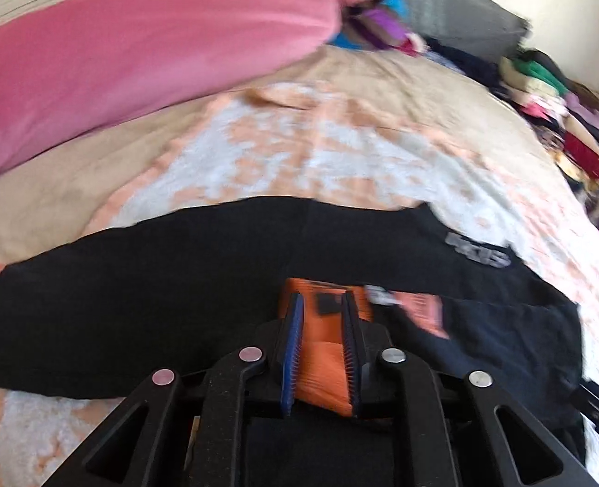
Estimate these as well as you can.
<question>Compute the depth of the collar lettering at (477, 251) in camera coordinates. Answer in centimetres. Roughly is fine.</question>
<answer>It's 26 centimetres away.</answer>
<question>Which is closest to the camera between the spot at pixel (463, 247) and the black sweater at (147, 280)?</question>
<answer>Should be the black sweater at (147, 280).</answer>
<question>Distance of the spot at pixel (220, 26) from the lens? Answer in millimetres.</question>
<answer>That's 351 millimetres.</answer>
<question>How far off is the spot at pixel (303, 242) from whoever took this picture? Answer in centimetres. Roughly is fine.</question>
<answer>22 centimetres from the camera.</answer>
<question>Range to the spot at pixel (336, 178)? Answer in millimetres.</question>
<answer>Maybe 315 millimetres.</answer>
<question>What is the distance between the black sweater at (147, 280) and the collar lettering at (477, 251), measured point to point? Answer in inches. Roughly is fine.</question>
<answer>Straight line: 12 inches.</answer>
